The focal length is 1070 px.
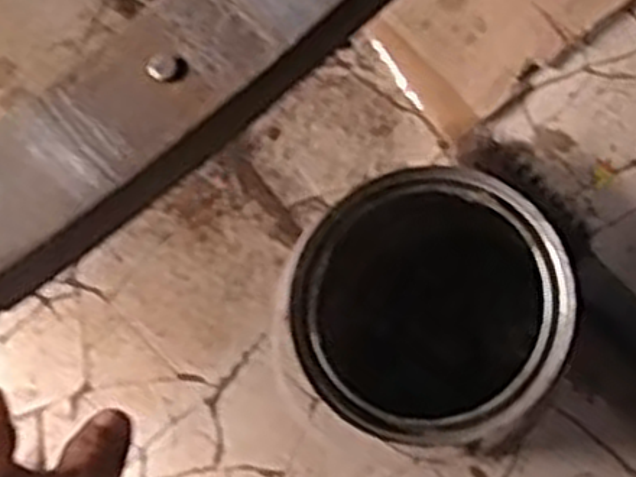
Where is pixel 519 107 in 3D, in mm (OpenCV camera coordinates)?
(141, -92, 741)

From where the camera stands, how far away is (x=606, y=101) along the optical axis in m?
0.739

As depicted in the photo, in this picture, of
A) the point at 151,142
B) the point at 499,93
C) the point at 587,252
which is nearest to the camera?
the point at 151,142

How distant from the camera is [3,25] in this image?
82.4 cm

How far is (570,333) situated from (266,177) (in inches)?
11.41

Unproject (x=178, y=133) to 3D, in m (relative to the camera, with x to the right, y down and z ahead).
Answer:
(-0.063, -0.048, 0.508)

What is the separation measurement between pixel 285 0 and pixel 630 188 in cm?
31.5

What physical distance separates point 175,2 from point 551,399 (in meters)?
0.346

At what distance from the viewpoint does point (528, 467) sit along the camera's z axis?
2.234 feet

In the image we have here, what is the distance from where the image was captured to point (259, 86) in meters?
0.515

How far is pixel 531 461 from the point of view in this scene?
681 millimetres

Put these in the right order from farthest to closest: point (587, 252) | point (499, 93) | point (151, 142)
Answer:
1. point (499, 93)
2. point (587, 252)
3. point (151, 142)

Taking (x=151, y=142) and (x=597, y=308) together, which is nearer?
(x=151, y=142)

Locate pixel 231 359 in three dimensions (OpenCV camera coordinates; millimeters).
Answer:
(-57, 82, 741)

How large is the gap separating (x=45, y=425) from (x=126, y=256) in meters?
0.124

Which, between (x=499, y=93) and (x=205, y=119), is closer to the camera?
(x=205, y=119)

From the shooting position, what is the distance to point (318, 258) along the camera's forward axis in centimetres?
58.0

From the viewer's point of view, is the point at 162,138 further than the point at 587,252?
No

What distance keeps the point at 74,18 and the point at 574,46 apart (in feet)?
1.191

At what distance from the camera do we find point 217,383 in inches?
29.04

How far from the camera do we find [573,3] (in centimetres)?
75.4

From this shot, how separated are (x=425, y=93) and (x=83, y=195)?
0.320 meters

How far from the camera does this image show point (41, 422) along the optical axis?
2.462ft
